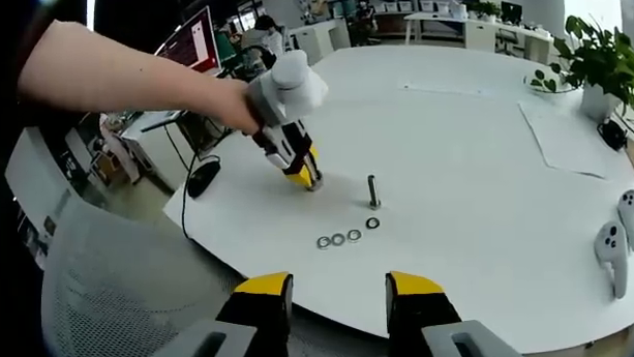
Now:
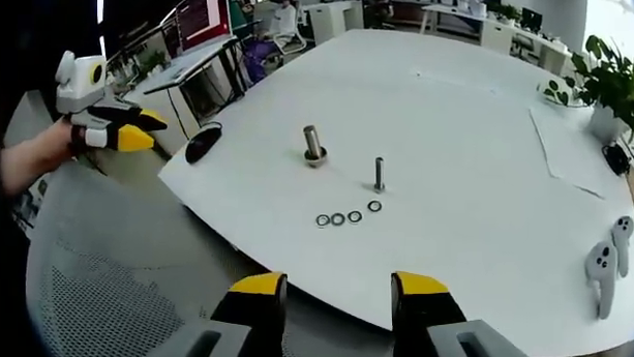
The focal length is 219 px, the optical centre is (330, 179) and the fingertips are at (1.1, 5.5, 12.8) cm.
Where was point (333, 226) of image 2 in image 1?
[334, 246]
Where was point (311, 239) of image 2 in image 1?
[314, 262]
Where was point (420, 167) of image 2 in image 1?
[414, 178]
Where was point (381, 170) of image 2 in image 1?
[374, 187]
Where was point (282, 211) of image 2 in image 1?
[284, 237]
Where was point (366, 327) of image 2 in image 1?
[371, 341]
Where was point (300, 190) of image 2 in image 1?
[299, 216]
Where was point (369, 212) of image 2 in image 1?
[368, 229]
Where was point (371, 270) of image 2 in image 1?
[372, 285]
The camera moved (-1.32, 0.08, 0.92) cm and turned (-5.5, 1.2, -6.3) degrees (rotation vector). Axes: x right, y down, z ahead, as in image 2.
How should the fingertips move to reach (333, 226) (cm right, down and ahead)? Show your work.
Same point in image 1: (334, 246)
Lens distortion: too large to triangulate
Depth ≈ 28.4 cm
Right of the camera = (x - centre x) · depth / focal length = (333 - 330) · 28.4 / 219 = 0.4 cm
Down from the camera = (y - centre y) · depth / focal length = (226 - 179) · 28.4 / 219 = 6.1 cm
From the fingertips = (right, down, depth) - fingertips = (0.4, 6.1, 28.4) - (1.1, 5.5, 12.8) = (-0.7, 0.6, 15.6) cm
Between the fingers? no
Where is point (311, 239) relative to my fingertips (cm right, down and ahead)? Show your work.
Same point in image 1: (314, 262)
Lens distortion: small
Corrected for the turn = (314, 262) rotated by (5.5, -1.2, 6.3) degrees = (302, 237)
Disparity in x = 302 - 311 = -9 px, too small to triangulate
Depth ≈ 27.6 cm
Right of the camera ≈ -2.4 cm
Down from the camera ≈ 7.8 cm
From the fingertips = (right, down, depth) - fingertips = (-2.4, 7.8, 27.6) - (1.1, 5.5, 12.8) = (-3.5, 2.3, 14.8) cm
Between the fingers? no
